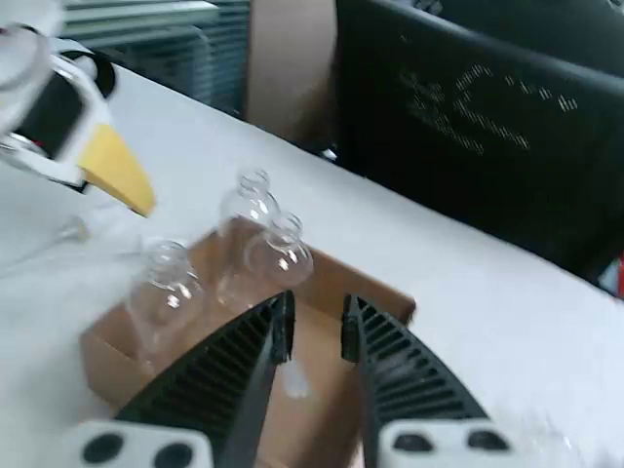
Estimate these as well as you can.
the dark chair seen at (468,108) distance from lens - 53 cm
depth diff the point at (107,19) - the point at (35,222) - 55 cm
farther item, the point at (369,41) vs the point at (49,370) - the point at (369,41)
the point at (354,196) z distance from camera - 51 cm
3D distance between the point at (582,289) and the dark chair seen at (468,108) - 24 cm
